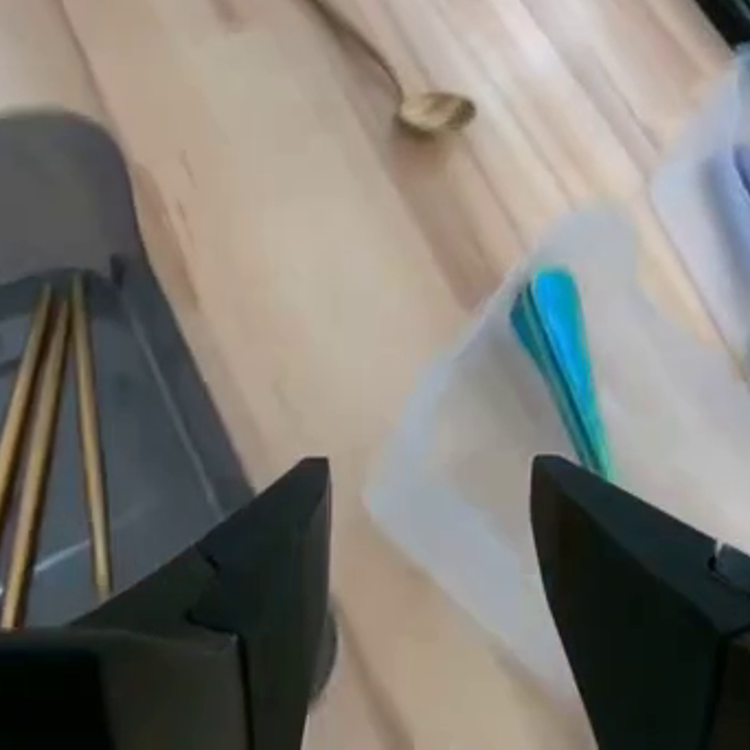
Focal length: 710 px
[INFO] forward gap from the gripper tips along the gripper's pointing direction to the gold spoon at (435, 112): 0.284 metres.
